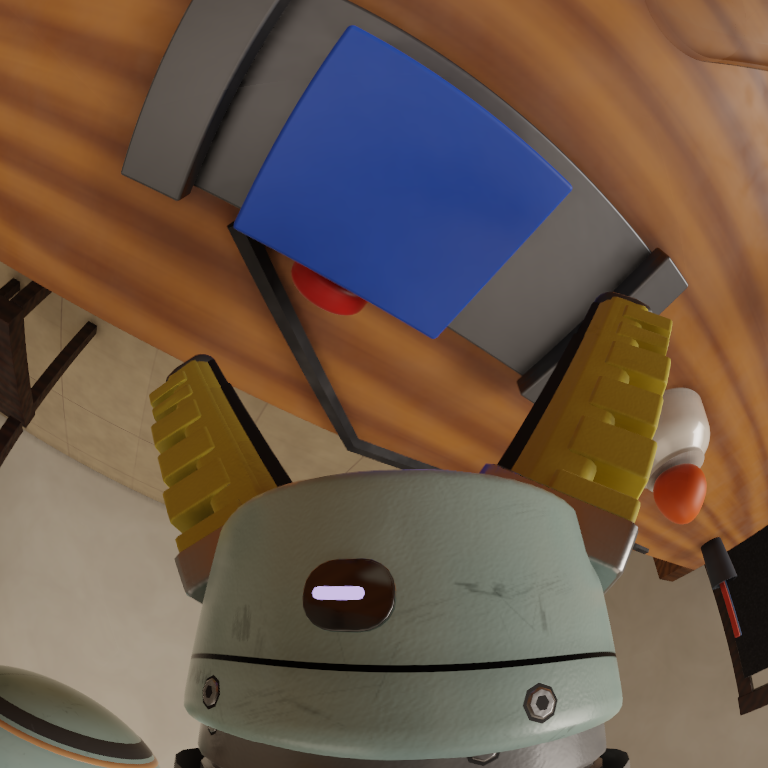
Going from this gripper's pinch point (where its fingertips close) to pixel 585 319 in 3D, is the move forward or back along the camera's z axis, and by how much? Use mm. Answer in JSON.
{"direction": "back", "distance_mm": 26}

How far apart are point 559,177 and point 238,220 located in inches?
4.85

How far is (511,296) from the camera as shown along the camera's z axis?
21.4 cm

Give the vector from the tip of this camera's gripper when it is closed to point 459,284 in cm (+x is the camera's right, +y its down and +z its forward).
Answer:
(2.5, -3.3, 3.7)

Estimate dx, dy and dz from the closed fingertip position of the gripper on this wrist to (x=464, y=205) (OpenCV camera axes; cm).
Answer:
(2.4, -5.8, 1.4)

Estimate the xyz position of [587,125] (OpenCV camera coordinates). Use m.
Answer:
(0.107, -0.136, 0.156)

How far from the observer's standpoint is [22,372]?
0.723 m

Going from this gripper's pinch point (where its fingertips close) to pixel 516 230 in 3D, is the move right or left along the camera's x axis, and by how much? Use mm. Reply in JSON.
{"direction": "right", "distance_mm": 45}

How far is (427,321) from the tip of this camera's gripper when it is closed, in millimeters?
55

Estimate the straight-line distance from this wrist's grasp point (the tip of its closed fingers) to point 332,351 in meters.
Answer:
0.152

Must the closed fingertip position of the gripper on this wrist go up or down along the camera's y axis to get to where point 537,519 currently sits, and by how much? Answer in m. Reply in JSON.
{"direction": "down", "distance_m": 0.024}

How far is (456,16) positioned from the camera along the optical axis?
126 mm

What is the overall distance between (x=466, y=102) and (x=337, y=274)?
0.272 feet

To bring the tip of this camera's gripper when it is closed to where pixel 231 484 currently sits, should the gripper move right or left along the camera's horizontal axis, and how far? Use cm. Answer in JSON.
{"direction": "left", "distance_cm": 3.6}

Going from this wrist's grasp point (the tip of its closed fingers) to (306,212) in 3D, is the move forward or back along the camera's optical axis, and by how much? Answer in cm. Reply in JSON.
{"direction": "forward", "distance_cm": 1.8}

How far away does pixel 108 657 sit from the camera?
126.0cm

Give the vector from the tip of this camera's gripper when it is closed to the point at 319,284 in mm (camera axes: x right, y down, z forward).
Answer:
(-33, -35, 44)

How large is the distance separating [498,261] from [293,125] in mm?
93

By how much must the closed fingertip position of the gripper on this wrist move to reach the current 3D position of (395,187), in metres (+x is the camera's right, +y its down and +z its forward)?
(-0.001, -0.063, 0.011)

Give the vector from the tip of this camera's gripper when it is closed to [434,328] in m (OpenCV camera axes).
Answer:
(0.017, -0.017, 0.052)
